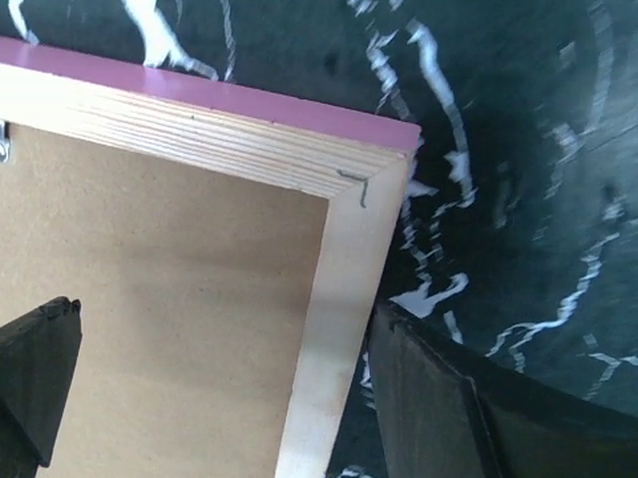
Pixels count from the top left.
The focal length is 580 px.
- fingertip distance (the board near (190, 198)): 3.1cm
